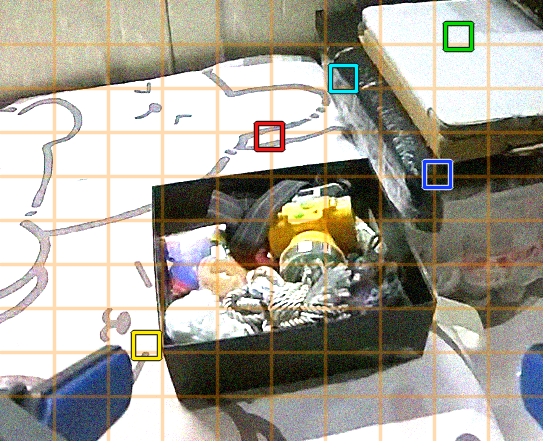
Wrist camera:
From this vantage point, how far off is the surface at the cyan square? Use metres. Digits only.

0.650

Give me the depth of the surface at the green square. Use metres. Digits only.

0.594

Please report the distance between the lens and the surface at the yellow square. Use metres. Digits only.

0.478

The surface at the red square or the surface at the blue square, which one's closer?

surface at the blue square

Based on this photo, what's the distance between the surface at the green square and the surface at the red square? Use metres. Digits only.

0.235

